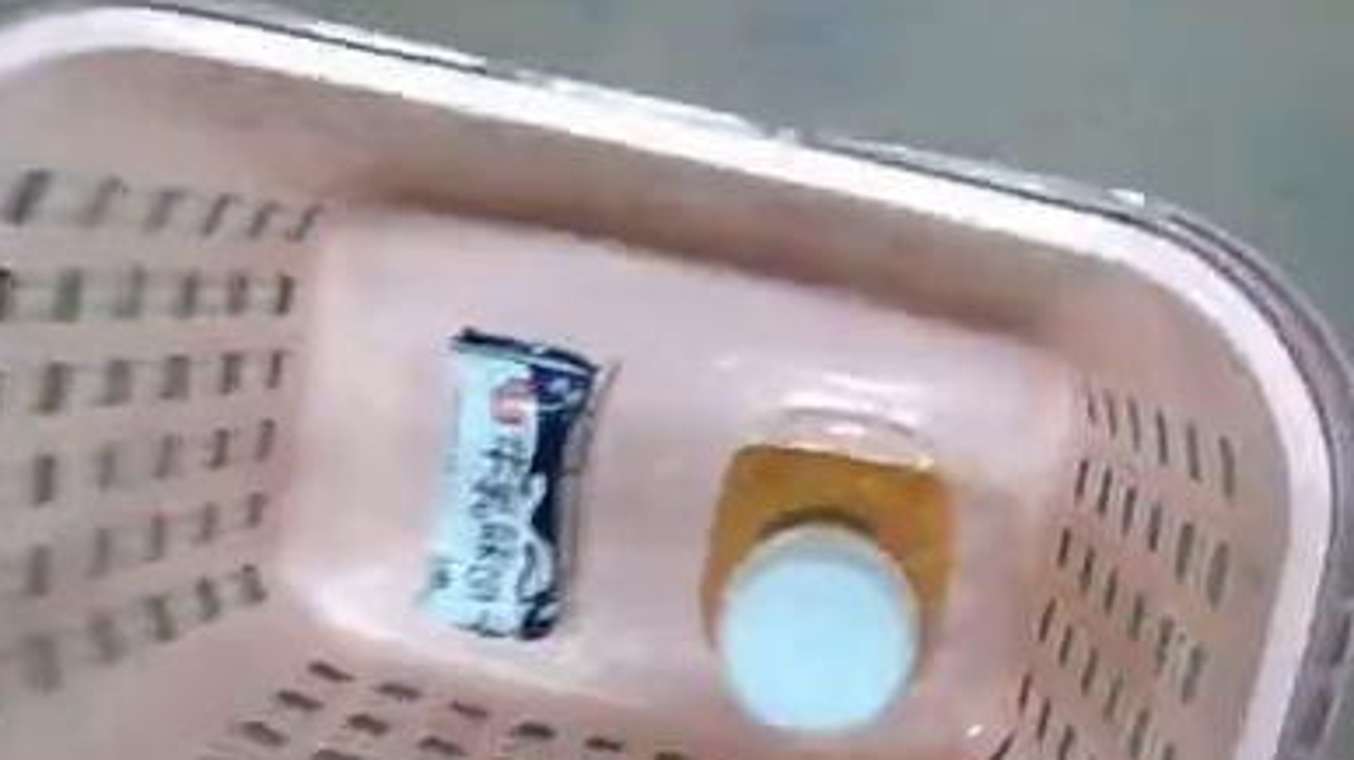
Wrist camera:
Q1. After a left-right flip of the image, is the packet @ x=516, y=485 to the right or left of the bottle @ x=816, y=597?
A1. right

Q2. A lid slides in horizontally and hides the packet @ x=516, y=485 only after hiding the bottle @ x=816, y=597. From which side of the image does it enter: right or left?
A2. right

Q3. Where, left or right, would the pink basket @ x=1324, y=471 be in a top-bottom flipped copy of the picture?
A3. right

Q4. Which way, right or left, should you tell someone standing behind the camera and facing the same way to turn so the pink basket @ x=1324, y=471 is straight ahead?
A4. right

